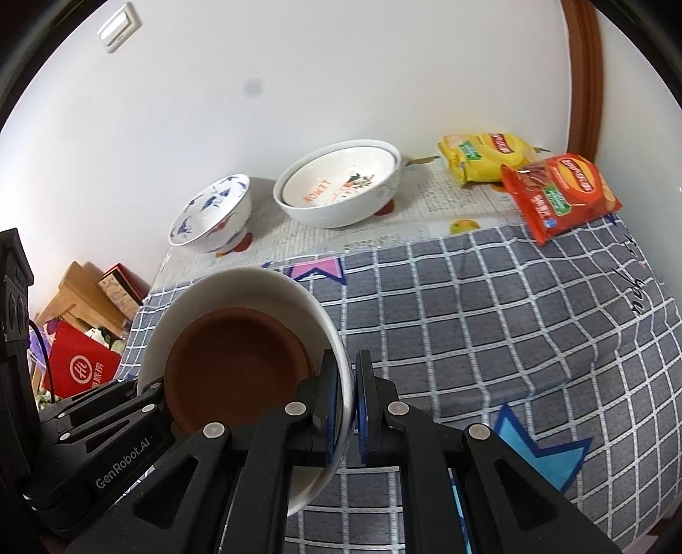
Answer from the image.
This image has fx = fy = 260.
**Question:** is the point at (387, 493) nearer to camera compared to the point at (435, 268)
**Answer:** yes

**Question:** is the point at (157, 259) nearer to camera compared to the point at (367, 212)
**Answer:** no

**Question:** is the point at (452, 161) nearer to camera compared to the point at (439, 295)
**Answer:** no

